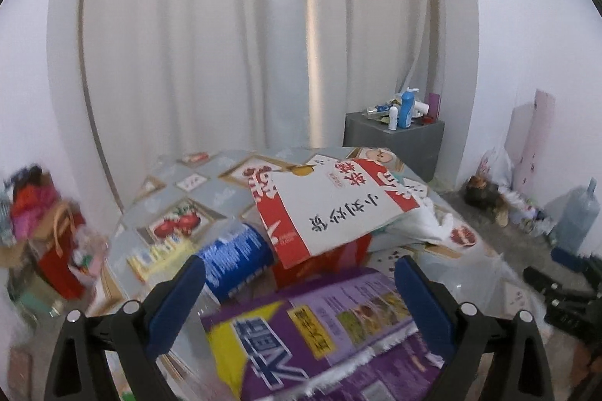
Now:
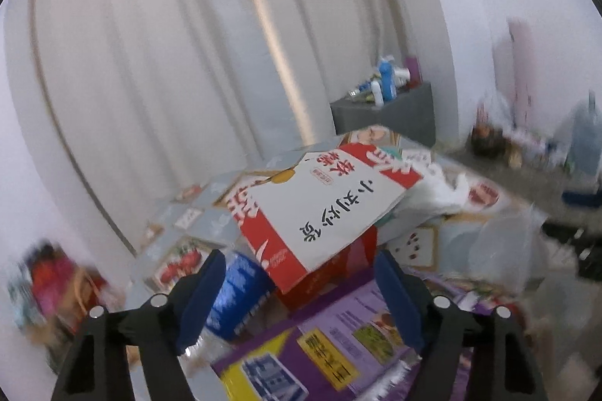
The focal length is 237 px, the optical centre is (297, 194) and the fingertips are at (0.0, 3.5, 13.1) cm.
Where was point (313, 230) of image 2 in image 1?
[321, 223]
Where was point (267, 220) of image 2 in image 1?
[282, 204]
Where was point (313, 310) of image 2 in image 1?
[301, 290]
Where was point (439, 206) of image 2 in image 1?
[424, 234]
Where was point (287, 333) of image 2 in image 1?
[279, 303]
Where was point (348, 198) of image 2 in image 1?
[355, 205]
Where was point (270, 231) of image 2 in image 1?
[284, 213]
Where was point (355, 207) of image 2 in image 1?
[360, 214]
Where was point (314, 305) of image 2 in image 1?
[301, 287]
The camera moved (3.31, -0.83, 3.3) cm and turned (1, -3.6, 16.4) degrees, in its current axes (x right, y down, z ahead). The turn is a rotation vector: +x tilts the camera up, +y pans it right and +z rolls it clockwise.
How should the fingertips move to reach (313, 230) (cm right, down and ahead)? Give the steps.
Match in image 1: (321, 223)
Lens distortion: small
Without the rotation = (321, 223) rotated by (-1, 3.6, -16.4) degrees = (344, 217)
Disparity in x = 344 - 313 = 31 px
Pixels from centre = 344 - 297 = 47 px
Depth = (focal length * move right - pixels from centre * move ahead) / disparity = (237 * 3.31 - 47 * 3.3) / 31 = (784.47 - 155.1) / 31 = 629.37 / 31 = 20.3 cm
Right of the camera = (x - centre x) * depth / focal length = (313 - 297) * 20.3 / 237 = 1.4 cm
Down from the camera = (y - centre y) * depth / focal length = (230 - 194) * 20.3 / 237 = 3.1 cm
From the fingertips = (right, down, depth) - fingertips = (1.4, 3.1, 20.3) - (0.0, 3.5, 13.1) = (1.4, -0.4, 7.2) cm
Between the fingers? no
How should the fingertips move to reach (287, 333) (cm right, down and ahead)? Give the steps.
Match in image 1: (279, 303)
Lens distortion: too large to triangulate
Estimated depth ~ 16.6 cm
Right of the camera ~ -0.8 cm
Down from the camera ~ 11.1 cm
From the fingertips = (right, down, depth) - fingertips = (-0.8, 11.1, 16.6) - (0.0, 3.5, 13.1) = (-0.8, 7.6, 3.5) cm
Between the fingers? no
